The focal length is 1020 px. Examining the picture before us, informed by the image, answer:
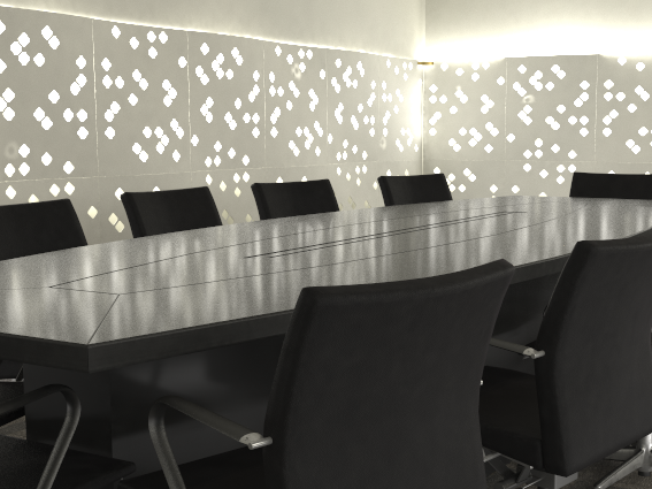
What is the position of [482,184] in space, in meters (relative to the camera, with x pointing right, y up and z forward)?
(1.02, 0.39, 6.63)

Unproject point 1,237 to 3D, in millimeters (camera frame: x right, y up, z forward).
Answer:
(-859, 17, 2765)

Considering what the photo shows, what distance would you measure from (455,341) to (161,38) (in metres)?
3.55

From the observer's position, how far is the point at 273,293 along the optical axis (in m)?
1.87

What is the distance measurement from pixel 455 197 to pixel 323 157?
1.29 metres

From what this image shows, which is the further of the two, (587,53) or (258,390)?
(587,53)

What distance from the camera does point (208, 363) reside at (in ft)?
6.51

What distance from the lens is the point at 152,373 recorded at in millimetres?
1898

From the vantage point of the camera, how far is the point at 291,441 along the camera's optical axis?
1353mm

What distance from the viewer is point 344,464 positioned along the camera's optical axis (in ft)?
4.61

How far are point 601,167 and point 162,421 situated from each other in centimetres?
509

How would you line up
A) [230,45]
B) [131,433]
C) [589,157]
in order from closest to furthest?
[131,433] < [230,45] < [589,157]

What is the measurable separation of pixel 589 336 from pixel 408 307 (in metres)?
0.67

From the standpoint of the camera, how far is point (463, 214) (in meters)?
3.59

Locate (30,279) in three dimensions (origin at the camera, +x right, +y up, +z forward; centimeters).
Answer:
(-59, -7, 209)

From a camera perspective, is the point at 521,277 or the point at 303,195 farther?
the point at 303,195

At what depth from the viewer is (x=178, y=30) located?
15.6 feet

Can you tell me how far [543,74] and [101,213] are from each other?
124 inches

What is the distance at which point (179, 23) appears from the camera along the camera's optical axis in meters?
4.84

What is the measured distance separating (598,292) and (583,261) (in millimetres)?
101

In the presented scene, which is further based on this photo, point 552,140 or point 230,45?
point 552,140

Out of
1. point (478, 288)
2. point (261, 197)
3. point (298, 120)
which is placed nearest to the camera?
point (478, 288)

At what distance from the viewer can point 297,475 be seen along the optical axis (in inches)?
53.7
